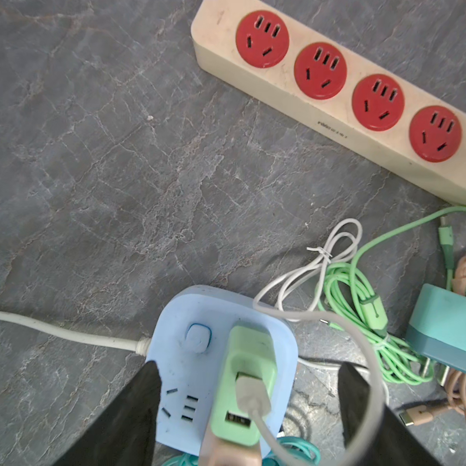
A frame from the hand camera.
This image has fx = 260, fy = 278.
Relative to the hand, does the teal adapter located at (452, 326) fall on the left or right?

Going by the photo, right.

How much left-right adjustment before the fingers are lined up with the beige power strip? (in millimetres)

72 millimetres right, more or less.

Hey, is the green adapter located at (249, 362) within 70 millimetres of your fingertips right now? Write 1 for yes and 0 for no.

1

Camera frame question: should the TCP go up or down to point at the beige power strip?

Needs to go up.

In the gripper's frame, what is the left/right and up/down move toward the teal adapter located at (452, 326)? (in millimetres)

You'd move 132 millimetres right and 41 millimetres down.

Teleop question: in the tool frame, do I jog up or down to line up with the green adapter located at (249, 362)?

Go down.

